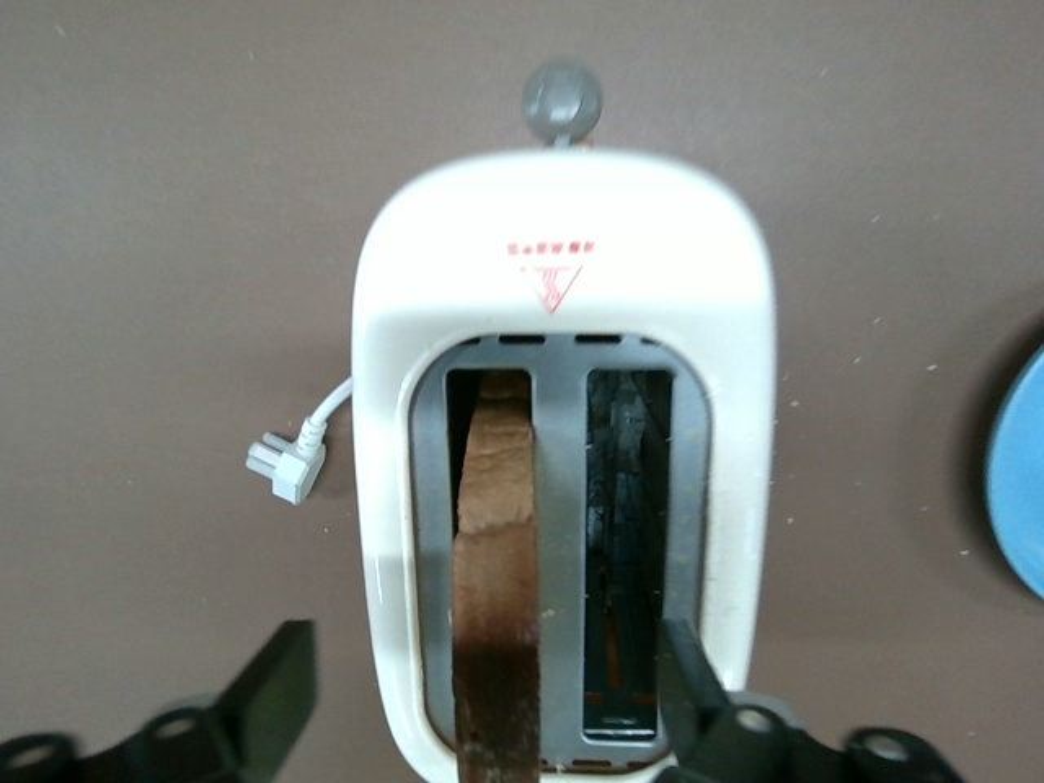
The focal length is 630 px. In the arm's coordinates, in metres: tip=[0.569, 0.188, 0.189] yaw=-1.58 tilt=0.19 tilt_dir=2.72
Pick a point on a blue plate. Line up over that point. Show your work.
Blue plate: pixel (1017, 447)
Where the gripper would land: (487, 637)
Offset right in the picture ≈ 0.253 m
Offset up in the picture ≈ -0.012 m (as if seen from straight overhead; perspective puts the point's pixel above the landing spot)
Picture right, in the arm's axes = (cos(yaw), sin(yaw)) = (cos(-1.58), sin(-1.58)) = (-0.009, -1.000)
Picture up, in the arm's axes = (-sin(yaw), cos(yaw)) = (1.000, -0.009)
Move = offset right · picture right + offset up · picture up = 0.253 · (-0.009, -1.000) + (-0.012) · (1.000, -0.009) = (-0.014, -0.253) m
Goal = tip + move = (0.569, 0.188) + (-0.014, -0.253) = (0.555, -0.065) m
Length of the move = √((-0.014)² + (-0.253)²) = 0.253 m
Lined up already (within 0.02 m)? 0.253 ≥ 0.02, so no
